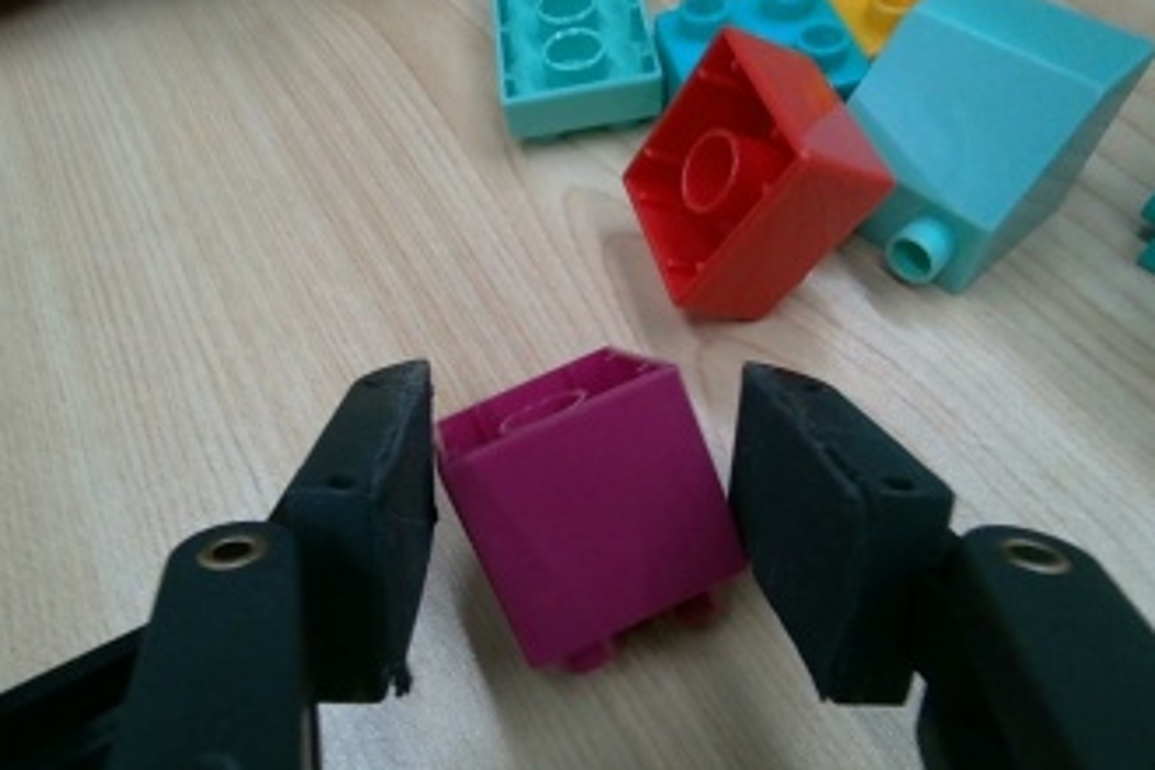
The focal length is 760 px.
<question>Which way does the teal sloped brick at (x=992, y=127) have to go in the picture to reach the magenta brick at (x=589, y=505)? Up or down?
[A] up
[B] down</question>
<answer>[B]</answer>
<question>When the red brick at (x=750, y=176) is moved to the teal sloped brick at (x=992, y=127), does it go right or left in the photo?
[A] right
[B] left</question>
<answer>[A]</answer>
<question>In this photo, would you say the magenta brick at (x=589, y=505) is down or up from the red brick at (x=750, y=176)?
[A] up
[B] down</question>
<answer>[B]</answer>
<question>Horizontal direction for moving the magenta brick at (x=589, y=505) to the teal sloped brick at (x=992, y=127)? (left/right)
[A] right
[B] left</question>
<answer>[A]</answer>
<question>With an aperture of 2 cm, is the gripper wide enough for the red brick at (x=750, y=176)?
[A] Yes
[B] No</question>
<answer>[B]</answer>
